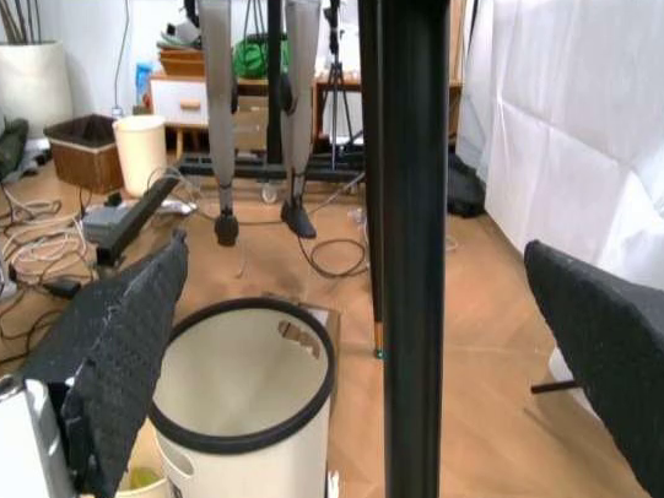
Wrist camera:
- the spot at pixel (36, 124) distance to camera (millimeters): 2218
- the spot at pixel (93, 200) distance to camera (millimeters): 1898
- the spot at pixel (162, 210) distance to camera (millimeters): 1828
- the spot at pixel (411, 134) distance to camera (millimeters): 257
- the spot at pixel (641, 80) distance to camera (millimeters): 969
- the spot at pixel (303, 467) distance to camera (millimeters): 436
